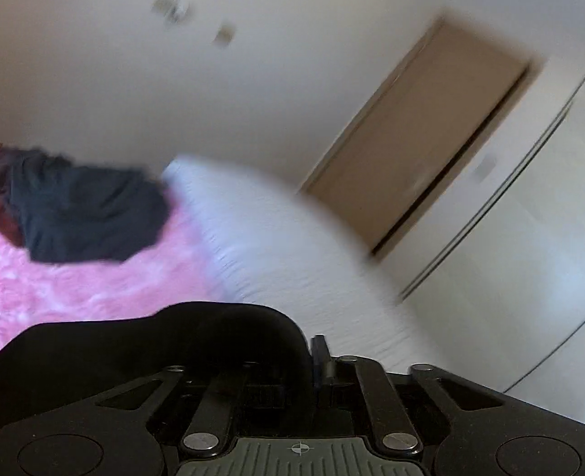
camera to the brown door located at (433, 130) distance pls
1.98 m

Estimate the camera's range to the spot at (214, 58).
1.53 m

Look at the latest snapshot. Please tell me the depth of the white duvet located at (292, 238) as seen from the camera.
0.97 m

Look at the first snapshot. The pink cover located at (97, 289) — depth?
0.56 m

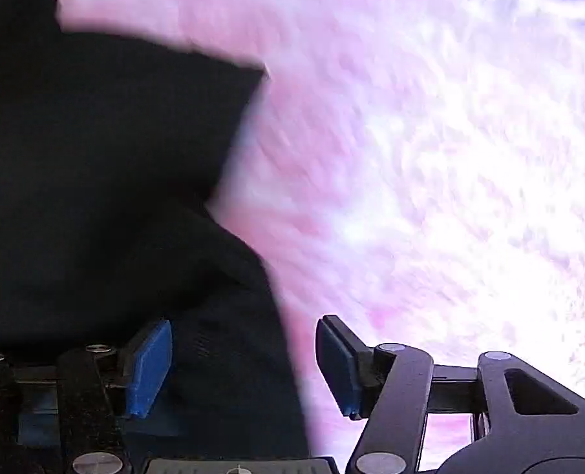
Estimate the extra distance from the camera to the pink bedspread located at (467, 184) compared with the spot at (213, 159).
0.05 m

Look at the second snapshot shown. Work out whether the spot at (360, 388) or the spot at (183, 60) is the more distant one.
the spot at (183, 60)

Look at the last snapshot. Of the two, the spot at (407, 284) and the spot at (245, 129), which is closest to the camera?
the spot at (407, 284)

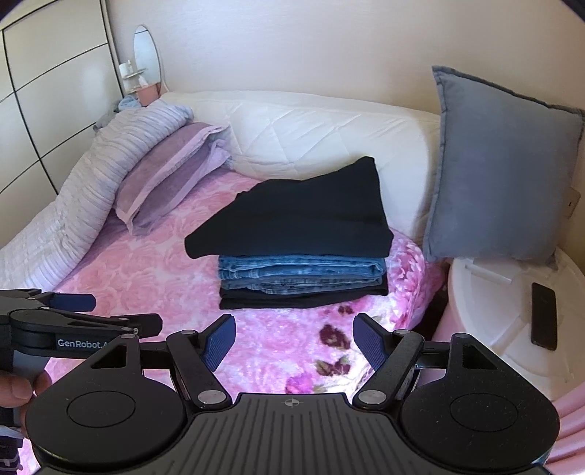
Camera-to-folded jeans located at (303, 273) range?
0.51 m

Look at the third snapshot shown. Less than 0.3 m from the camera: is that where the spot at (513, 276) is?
no

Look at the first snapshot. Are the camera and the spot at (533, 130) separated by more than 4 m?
no

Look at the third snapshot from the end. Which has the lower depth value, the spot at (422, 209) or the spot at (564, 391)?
the spot at (564, 391)

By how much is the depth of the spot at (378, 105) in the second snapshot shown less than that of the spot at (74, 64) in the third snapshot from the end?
0.81 m

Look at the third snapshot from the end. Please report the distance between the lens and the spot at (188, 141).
1.82 m

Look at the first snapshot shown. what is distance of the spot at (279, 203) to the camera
1.08 m

